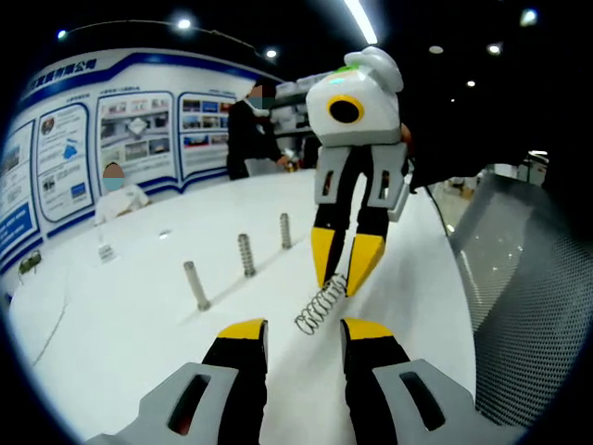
Measured in 3D, the distance from the point at (193,243) to the point at (203,269) is 12 cm.
distance from the point at (182,304) to the point at (204,126) is roughly 253 cm
Measured from the camera, the point at (204,126) is 203 cm away.
